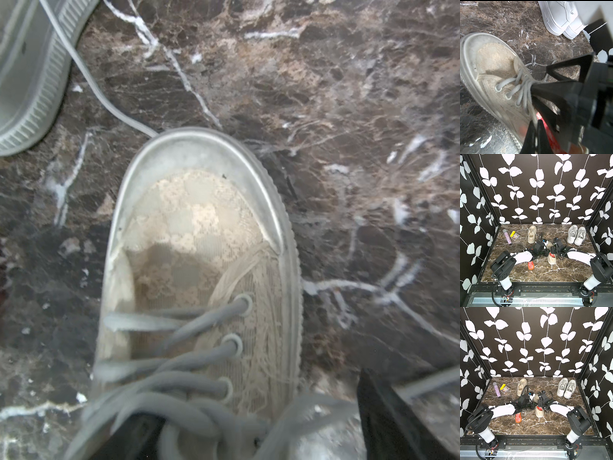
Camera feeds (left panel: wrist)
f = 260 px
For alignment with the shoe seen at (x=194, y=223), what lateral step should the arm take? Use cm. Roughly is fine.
Left: 4 centimetres
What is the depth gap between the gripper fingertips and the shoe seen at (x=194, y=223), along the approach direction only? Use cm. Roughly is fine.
5 centimetres
